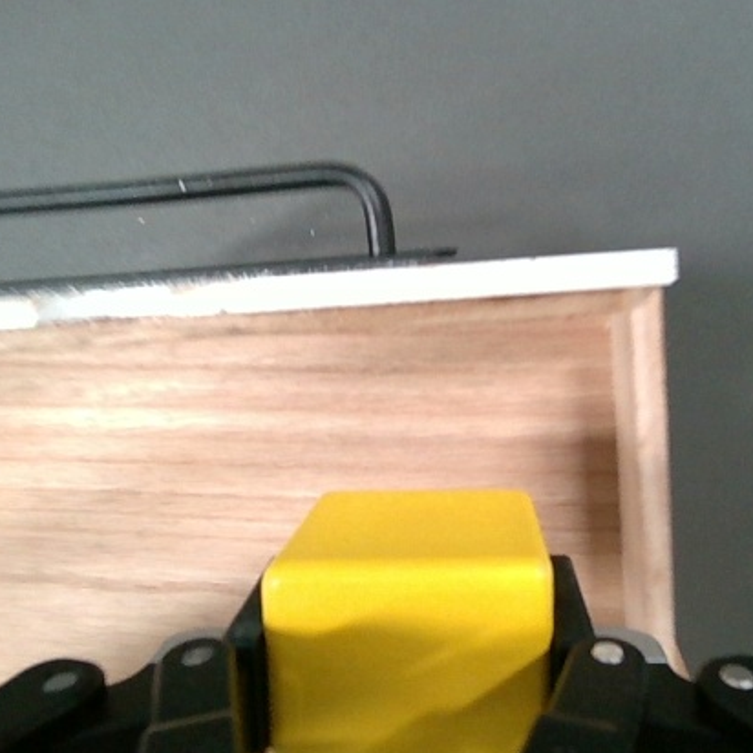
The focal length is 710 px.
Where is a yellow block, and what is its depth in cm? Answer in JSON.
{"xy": [408, 600], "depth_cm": 12.7}
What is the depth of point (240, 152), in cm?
36.6
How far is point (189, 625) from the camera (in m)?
0.28
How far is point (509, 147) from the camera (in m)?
0.36
